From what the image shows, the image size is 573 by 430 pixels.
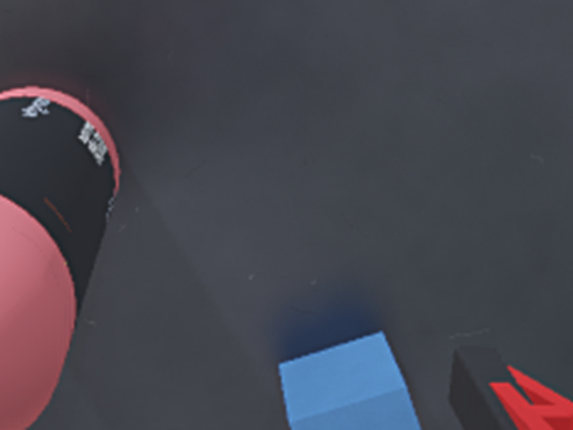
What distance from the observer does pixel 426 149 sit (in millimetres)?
324

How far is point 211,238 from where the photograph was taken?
0.33m

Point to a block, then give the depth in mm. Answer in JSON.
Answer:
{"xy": [356, 426], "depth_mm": 310}

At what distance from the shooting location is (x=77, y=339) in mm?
336

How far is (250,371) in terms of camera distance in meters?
0.35

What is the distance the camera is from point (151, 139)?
31.3cm
